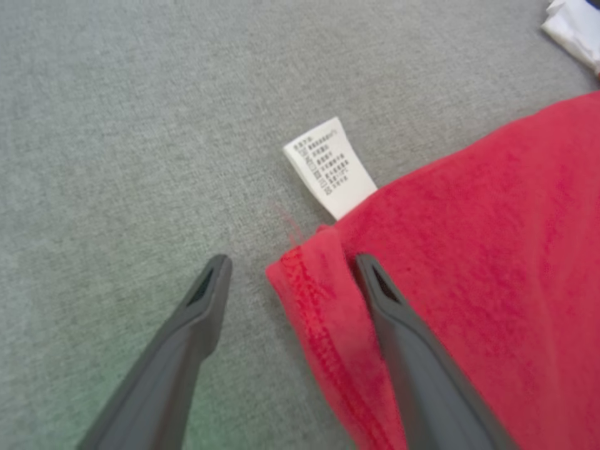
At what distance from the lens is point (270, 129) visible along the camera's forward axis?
12.4 centimetres

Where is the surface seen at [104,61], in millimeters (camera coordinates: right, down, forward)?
(-83, -70, 123)

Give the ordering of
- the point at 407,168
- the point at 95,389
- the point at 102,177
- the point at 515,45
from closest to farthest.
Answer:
the point at 95,389 < the point at 102,177 < the point at 407,168 < the point at 515,45

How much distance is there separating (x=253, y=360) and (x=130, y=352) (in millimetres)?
36

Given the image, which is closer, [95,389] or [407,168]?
[95,389]

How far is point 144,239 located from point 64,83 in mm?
78

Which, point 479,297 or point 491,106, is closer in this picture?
point 479,297

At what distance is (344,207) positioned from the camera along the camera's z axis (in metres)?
0.114

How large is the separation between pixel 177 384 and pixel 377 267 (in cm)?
6.0

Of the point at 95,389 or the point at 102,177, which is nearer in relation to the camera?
the point at 95,389

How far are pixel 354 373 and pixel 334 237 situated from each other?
0.040 meters

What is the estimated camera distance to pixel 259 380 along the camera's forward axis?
92 millimetres

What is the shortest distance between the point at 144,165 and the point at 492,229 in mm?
134

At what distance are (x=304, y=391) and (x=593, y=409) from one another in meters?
0.106

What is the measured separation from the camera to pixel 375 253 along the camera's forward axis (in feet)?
0.362

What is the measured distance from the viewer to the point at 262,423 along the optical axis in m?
0.089

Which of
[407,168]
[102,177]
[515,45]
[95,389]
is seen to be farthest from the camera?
[515,45]

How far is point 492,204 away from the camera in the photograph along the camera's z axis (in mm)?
127

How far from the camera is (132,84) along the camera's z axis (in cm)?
12.1

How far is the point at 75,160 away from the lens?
0.104 m

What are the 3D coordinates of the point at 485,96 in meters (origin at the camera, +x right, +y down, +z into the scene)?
(0.092, -0.064, 0.154)

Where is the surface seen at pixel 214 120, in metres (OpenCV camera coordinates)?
(-0.034, -0.042, 0.121)

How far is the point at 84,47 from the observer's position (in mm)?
125
